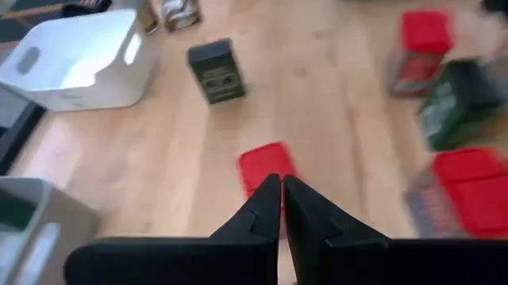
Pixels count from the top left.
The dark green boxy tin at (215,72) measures 0.054 m across.
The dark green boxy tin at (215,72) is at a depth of 0.327 m.
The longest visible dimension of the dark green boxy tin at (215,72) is 0.081 m.
